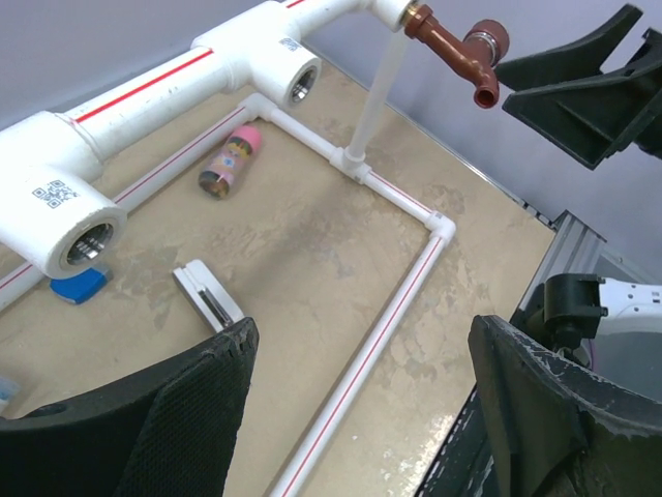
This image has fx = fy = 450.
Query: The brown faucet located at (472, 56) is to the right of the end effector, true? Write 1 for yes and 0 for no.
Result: 1
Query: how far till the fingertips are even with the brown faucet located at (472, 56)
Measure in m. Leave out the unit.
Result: 0.276
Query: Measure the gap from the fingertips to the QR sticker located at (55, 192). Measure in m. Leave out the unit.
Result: 0.134
